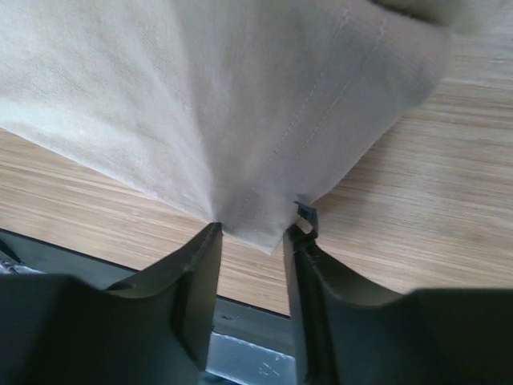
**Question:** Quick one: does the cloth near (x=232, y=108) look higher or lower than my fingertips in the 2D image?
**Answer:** Higher.

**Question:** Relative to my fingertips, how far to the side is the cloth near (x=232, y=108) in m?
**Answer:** 0.005 m left.

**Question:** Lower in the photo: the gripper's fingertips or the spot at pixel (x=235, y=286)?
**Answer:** The spot at pixel (x=235, y=286).

